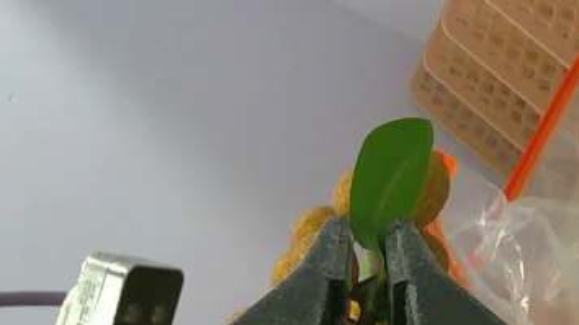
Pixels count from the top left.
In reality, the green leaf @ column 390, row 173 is 1.7 cm wide.
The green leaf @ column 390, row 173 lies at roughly 15.1 cm from the camera.
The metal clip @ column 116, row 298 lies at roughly 25.0 cm from the camera.
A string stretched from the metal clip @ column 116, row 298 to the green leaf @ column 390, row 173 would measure 15.3 cm.
